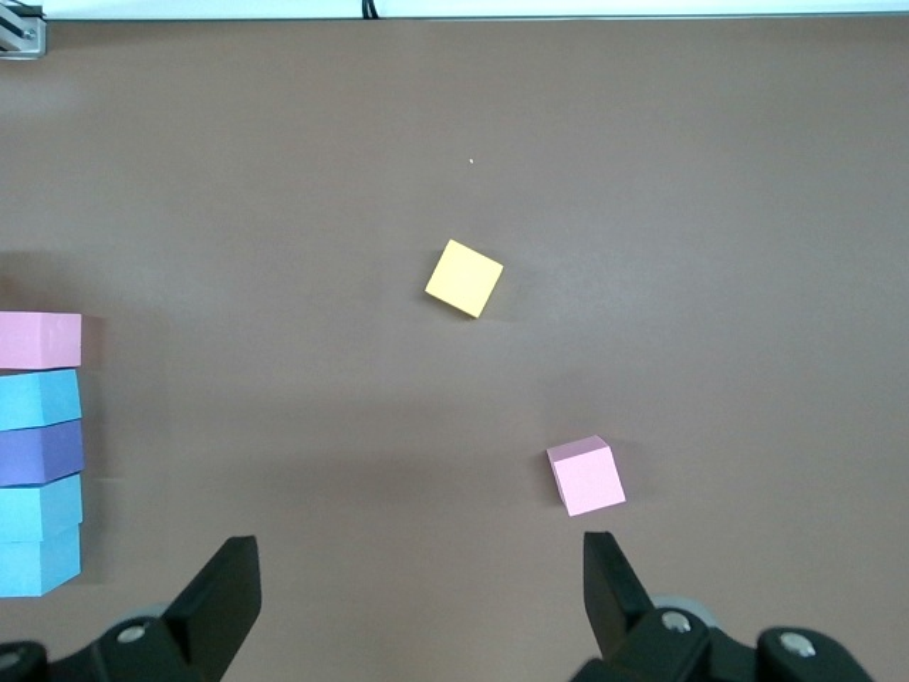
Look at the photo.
The adjoining pink block at column 585, row 469 lies at roughly 22.2 inches from the camera.
For the fingers to line up with the adjoining pink block at column 585, row 469, the hand should shift 5.7 inches to the right.
